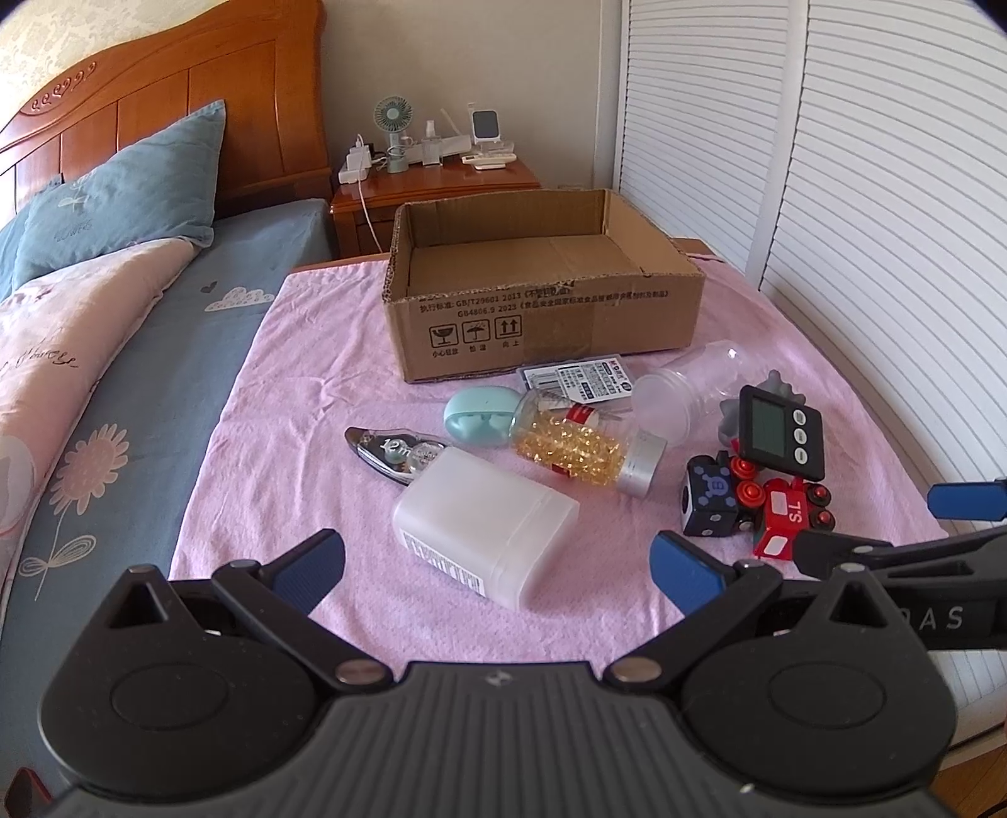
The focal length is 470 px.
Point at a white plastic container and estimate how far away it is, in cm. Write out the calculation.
Location: (484, 523)
Edge pixels: (449, 575), (510, 473)
Apparent span = √((510 − 449)² + (575 − 473)²) = 119 px
True span ≈ 6.3 cm
Depth = focal length × true span / apparent span = 470 × 6.3 / 119 = 24.9 cm
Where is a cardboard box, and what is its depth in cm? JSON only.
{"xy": [564, 299], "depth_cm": 33.4}
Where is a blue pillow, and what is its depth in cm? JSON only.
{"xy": [155, 189], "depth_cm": 73.3}
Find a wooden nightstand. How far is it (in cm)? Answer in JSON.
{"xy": [386, 191], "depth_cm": 94.5}
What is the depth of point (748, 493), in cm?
24.8
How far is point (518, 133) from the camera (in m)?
1.20
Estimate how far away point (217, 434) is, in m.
0.34
